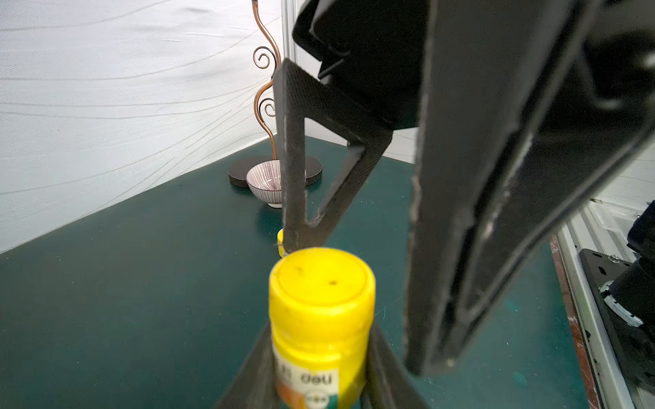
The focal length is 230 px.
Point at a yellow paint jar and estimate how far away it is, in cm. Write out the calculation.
Location: (321, 283)
Opposite edges: (271, 328), (369, 328)
Apparent size = 369 - 271 = 98 px
Real size ≈ 2.9 cm
Distance from the camera = focal length · real size / apparent size = 230 · 2.9 / 98 = 6.8 cm
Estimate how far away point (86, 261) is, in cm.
33.3
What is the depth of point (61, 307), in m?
0.278
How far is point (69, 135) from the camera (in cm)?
37.5
